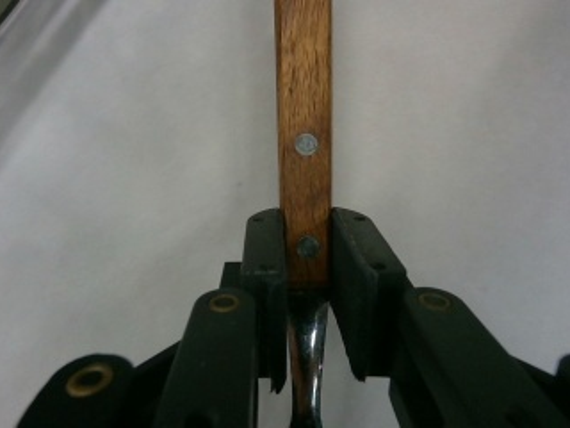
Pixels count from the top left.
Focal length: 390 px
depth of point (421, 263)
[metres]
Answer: 0.124 metres.
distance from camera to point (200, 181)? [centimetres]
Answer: 12.4 centimetres.
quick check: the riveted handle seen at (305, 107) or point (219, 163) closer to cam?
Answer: The riveted handle seen at (305, 107).
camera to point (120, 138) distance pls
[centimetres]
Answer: 12.4 centimetres.
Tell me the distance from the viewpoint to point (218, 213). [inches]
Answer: 4.8 inches.
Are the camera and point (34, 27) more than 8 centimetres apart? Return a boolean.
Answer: True
